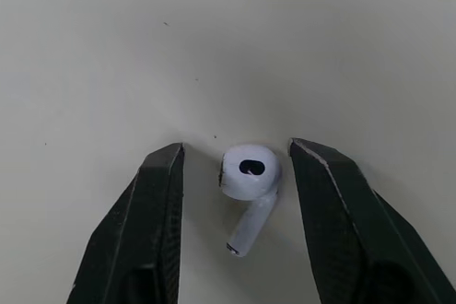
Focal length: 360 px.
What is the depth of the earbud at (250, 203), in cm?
10.0
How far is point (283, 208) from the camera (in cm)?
9.6
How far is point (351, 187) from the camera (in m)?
0.069
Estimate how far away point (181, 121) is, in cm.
10.1
